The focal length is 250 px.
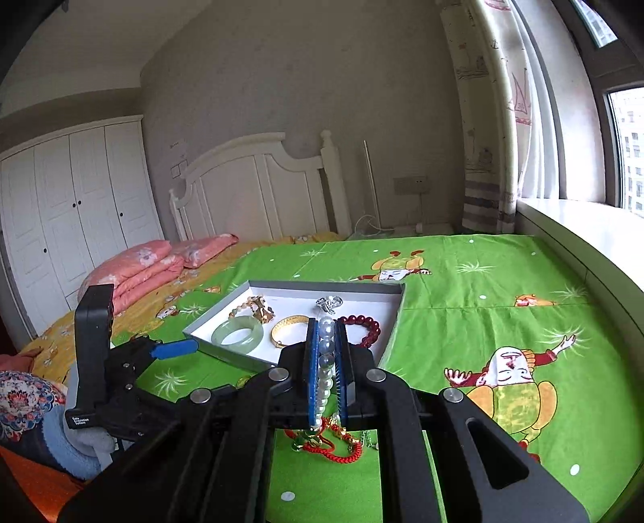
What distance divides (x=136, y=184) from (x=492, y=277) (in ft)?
8.920

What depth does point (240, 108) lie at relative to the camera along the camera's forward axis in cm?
132.4

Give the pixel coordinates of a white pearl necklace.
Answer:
[325,362]

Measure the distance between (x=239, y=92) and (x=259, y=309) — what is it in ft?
5.194

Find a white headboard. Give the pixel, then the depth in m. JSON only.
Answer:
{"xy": [261, 188], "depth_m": 1.451}

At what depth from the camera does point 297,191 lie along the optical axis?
1367mm

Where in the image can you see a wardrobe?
(72, 208)

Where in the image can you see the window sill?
(583, 217)

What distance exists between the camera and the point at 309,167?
1.280 m

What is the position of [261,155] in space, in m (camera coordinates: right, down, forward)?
(-0.372, -0.665, 1.356)

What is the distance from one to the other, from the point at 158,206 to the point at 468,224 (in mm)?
2591

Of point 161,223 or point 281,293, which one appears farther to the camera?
point 161,223

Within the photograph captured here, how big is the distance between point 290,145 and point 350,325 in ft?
4.174

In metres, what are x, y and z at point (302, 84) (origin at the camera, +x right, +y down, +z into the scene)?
(-0.116, -1.023, 1.122)

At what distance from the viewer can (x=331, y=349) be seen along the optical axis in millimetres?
106

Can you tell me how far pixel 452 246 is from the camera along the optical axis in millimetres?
481

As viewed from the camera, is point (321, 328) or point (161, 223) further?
point (161, 223)

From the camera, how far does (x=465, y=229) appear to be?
854mm

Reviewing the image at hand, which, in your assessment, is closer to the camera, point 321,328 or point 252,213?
point 321,328

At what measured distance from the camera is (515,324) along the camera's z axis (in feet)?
0.744

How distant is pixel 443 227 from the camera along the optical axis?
3.558 ft
